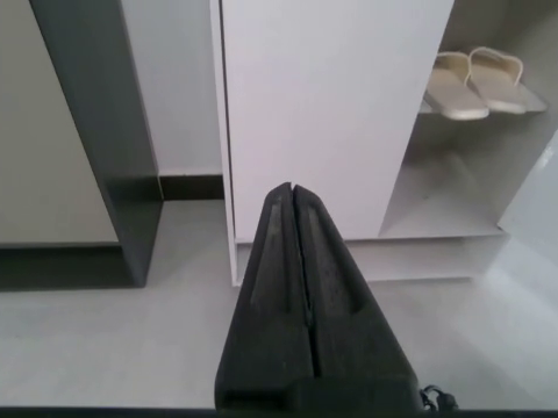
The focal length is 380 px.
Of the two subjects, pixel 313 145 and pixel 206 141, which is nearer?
pixel 313 145

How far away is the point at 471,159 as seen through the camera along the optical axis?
2.406ft

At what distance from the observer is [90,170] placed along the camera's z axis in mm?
515

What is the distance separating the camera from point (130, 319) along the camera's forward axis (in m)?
0.656

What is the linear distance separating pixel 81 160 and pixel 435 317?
0.634 meters

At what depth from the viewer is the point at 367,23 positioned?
1.342 feet

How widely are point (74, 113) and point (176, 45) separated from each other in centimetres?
26.8

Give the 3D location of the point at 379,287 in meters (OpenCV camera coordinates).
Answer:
(0.190, 0.149, 0.727)

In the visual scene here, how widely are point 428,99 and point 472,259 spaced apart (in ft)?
1.142

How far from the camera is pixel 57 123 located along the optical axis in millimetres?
463

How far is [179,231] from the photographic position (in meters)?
0.814

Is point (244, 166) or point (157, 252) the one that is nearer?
point (244, 166)

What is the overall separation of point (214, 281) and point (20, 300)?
358mm

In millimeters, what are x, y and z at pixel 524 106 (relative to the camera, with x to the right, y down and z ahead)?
(341, -143, 541)

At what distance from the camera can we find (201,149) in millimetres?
802

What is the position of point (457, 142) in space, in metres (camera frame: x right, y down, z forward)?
(0.359, -0.135, 0.782)

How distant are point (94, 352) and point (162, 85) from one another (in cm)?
48.6

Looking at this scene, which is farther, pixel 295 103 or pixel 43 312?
pixel 43 312

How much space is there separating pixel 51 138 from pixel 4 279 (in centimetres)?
37.4

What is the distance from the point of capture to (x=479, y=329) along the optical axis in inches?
26.62

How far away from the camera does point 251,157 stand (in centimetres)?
52.0
